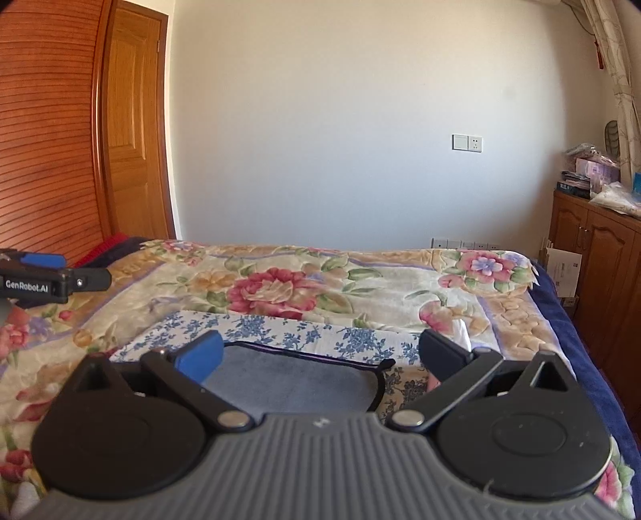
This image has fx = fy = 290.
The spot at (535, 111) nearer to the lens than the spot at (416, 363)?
no
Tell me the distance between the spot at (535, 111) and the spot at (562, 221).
0.63 metres
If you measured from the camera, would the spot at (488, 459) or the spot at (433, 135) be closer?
the spot at (488, 459)
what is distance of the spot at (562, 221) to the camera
1.20 metres
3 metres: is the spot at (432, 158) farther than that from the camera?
no
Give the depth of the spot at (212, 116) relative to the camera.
1.63 metres
